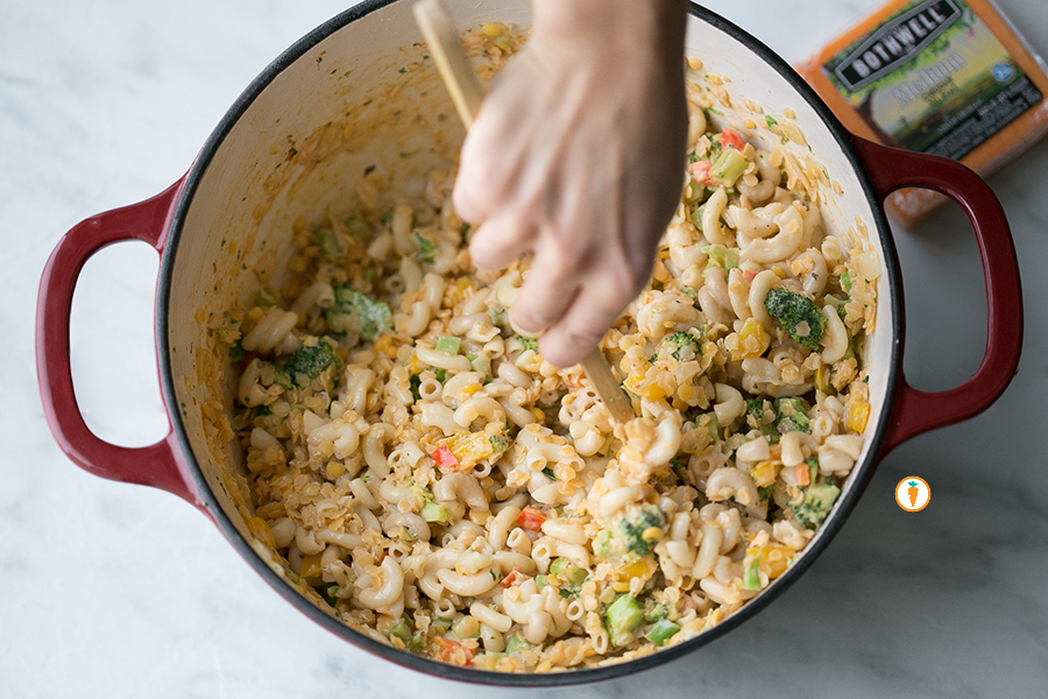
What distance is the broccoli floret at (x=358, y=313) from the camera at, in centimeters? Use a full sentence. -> The broccoli floret at (x=358, y=313) is at a depth of 53.2 centimeters.
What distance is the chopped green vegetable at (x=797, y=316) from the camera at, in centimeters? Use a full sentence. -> The chopped green vegetable at (x=797, y=316) is at a depth of 46.4 centimeters.
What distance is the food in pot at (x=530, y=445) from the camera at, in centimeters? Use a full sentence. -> The food in pot at (x=530, y=445) is at a depth of 47.5 centimeters.
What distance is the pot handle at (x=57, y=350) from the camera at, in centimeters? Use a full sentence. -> The pot handle at (x=57, y=350) is at a depth of 43.1 centimeters.
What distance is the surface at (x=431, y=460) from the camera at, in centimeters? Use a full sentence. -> The surface at (x=431, y=460) is at a depth of 48.4 centimeters.
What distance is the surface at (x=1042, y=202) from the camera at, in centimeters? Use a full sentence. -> The surface at (x=1042, y=202) is at a depth of 53.1 centimeters.
